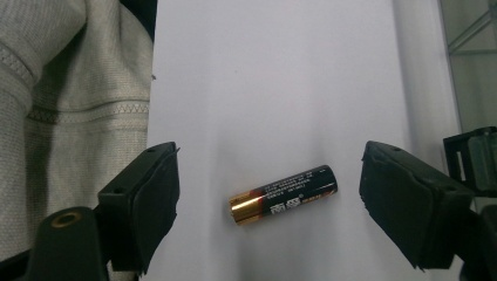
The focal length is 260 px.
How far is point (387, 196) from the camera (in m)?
0.081
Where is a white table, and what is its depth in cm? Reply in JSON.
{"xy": [264, 70], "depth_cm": 13.9}
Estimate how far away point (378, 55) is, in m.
0.135
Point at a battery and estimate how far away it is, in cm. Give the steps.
Pixel: (284, 194)
Endpoints: (231, 212), (334, 177)
Apparent size = sqrt((334 - 231)^2 + (212 - 177)^2) = 109 px
Physical size ≈ 4.8 cm
Depth = focal length * physical size / apparent size = 260 * 4.8 / 109 = 11.4 cm
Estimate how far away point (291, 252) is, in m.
0.121
